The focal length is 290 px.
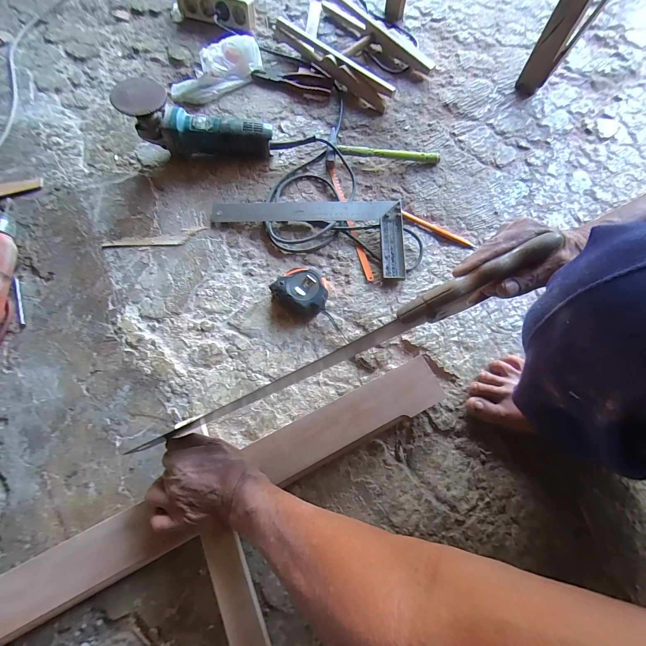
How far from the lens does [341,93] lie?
2.314 feet

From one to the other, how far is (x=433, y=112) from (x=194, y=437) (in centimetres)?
82.6

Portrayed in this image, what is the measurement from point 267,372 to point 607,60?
3.695ft

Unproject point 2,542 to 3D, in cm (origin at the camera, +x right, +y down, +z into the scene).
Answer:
(-42.1, 28.9, 38.2)

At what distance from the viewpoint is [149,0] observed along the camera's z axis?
77.2cm

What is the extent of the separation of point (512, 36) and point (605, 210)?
0.58m

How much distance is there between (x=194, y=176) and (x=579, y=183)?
0.79 meters

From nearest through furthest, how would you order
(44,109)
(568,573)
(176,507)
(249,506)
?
(249,506)
(176,507)
(568,573)
(44,109)

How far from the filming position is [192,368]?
455mm

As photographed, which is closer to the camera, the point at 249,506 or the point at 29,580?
the point at 249,506

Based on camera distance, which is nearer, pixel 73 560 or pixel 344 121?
pixel 73 560

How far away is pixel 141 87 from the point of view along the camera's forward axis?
512mm

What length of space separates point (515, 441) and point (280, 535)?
1.207 feet

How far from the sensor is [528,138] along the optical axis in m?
0.65

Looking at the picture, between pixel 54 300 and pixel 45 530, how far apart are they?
13.38 inches

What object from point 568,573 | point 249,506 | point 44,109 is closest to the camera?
point 249,506

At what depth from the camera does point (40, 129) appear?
0.61 metres

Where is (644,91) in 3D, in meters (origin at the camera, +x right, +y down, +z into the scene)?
(0.764, -0.549, 0.691)

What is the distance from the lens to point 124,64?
2.306 feet

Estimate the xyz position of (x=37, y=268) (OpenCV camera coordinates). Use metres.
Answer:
(-0.501, -0.095, 0.512)

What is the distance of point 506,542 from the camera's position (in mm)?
385

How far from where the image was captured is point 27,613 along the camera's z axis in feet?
1.09

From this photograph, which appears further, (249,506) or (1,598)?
(1,598)
